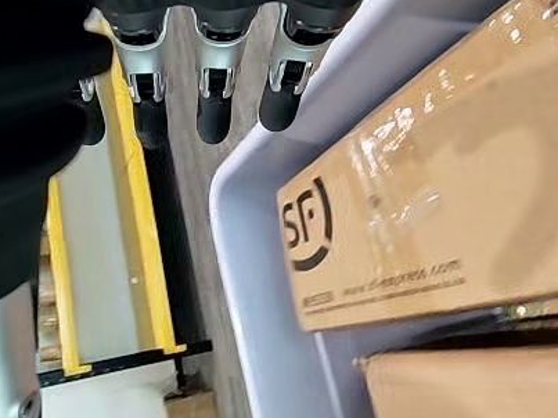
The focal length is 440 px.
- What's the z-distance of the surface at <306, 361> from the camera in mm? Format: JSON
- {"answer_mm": 405}
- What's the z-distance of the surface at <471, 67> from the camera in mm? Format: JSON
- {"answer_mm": 238}
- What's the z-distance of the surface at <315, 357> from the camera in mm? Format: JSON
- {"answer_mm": 408}
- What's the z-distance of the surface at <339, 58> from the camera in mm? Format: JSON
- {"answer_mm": 263}
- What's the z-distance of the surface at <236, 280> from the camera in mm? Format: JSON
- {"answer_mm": 400}
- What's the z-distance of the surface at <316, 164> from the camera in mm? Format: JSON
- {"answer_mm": 346}
